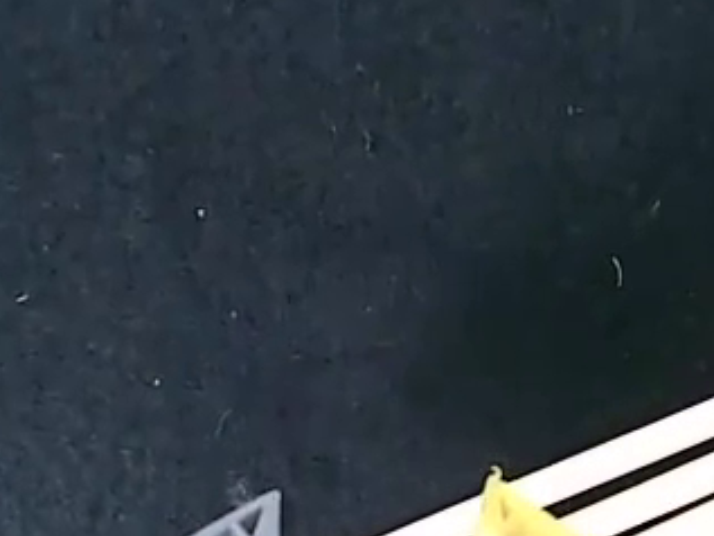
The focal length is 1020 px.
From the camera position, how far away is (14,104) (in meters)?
0.162

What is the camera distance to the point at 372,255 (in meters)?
0.160

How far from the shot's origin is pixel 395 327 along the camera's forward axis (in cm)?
16.1

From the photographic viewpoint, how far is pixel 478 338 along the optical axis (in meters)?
0.160

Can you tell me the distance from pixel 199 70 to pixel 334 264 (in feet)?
0.118

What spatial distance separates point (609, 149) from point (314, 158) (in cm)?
4.5

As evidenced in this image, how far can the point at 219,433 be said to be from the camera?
163mm

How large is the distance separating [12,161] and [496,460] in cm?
8.9

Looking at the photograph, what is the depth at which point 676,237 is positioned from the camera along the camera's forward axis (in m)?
0.158

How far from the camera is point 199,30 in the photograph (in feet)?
0.525

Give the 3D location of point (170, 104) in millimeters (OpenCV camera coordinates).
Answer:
(-29, -25, 161)

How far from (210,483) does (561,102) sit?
8.1 cm

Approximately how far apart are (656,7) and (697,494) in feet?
0.243

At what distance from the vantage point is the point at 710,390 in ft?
0.521

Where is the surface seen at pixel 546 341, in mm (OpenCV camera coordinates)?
(30, 11, 160)

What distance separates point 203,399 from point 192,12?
0.060 m

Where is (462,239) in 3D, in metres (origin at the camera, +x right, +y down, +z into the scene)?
(0.016, -0.004, 0.160)

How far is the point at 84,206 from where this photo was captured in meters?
0.162
